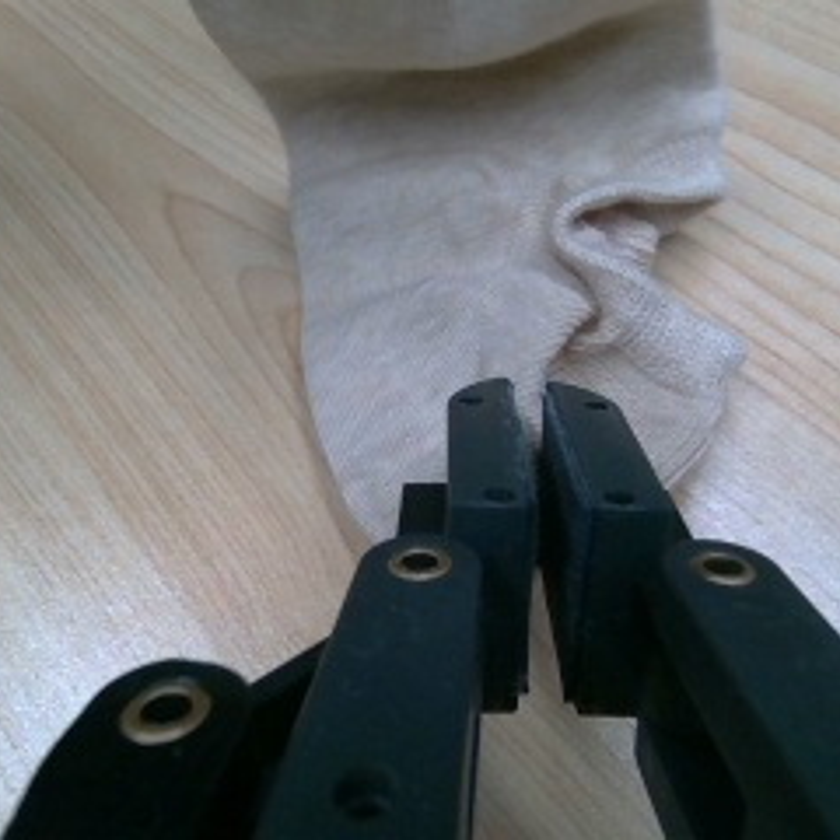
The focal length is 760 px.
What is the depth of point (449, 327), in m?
0.126
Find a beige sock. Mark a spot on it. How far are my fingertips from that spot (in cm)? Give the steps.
Where the fingertips would meet: pixel (524, 464), depth ≈ 11.2 cm
Beige sock: pixel (505, 124), depth ≈ 16.2 cm
Ahead = object depth − fingertip depth = 16.2 − 11.2 = 5.0 cm
Right of the fingertips ≈ 0.0 cm
Down from the fingertips ≈ -7.0 cm
Total distance = √(ahead² + right² + down²) = √(5.0² + 0.0² + (-7.0)²) = 8.6 cm
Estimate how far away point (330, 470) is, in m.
0.116
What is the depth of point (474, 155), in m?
0.161
